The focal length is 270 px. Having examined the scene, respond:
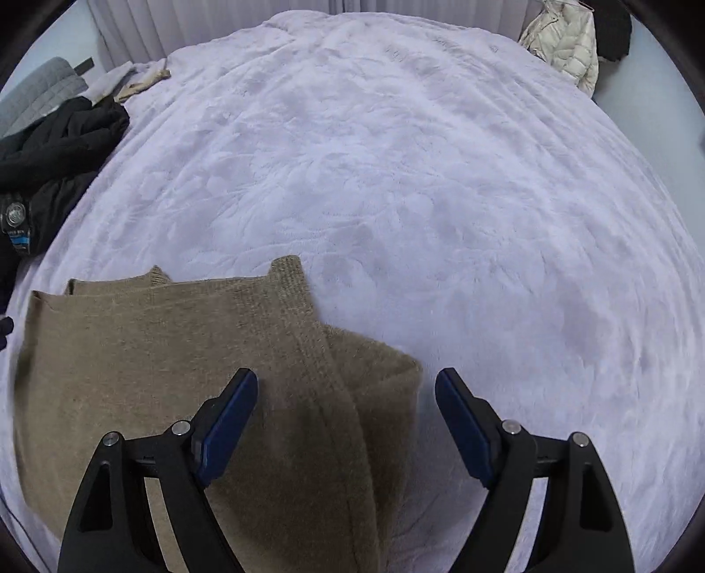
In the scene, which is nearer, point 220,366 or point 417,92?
point 220,366

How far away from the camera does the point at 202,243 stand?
19.1cm

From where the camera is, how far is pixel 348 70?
29.9 cm

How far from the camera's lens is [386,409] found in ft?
0.42

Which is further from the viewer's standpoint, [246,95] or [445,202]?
[246,95]

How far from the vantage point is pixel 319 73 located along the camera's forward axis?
30.1 cm

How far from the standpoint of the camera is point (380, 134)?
0.22m

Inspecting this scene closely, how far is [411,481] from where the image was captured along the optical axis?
116 millimetres

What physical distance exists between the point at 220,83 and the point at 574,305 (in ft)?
1.97

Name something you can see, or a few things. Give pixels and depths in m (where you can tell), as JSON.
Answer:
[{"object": "sweater", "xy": [153, 353], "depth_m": 0.148}, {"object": "grey quilted cushion", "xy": [40, 88]}]

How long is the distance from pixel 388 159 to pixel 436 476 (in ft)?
0.75

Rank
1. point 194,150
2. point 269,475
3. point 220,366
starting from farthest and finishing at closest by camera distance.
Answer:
point 194,150 → point 220,366 → point 269,475

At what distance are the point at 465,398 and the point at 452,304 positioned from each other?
7.2 centimetres

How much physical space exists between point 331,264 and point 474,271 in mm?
91

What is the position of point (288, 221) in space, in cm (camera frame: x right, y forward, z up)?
(-4.1, 19.1, 5.8)

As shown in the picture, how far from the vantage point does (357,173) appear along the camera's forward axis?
7.96 inches

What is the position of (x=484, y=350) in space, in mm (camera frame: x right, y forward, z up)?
(79, 138, -28)

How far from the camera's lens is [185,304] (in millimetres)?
160
